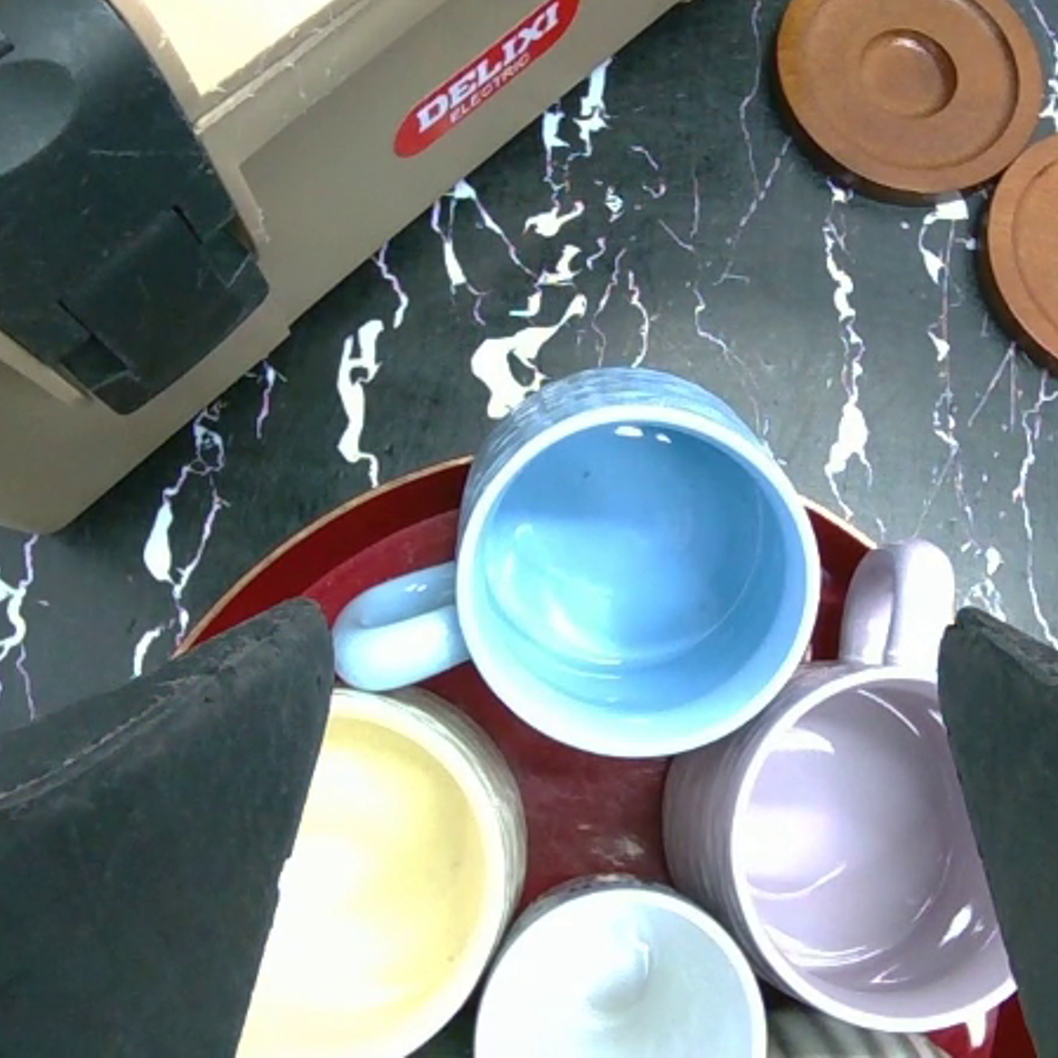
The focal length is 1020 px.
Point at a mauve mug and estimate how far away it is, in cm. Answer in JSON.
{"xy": [823, 851], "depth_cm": 32.1}
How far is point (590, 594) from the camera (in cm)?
32.4
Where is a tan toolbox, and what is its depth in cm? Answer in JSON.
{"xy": [53, 149], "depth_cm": 16.3}
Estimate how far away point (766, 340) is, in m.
0.380
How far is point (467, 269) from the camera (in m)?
0.373
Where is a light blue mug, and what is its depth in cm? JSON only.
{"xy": [620, 599], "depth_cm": 32.1}
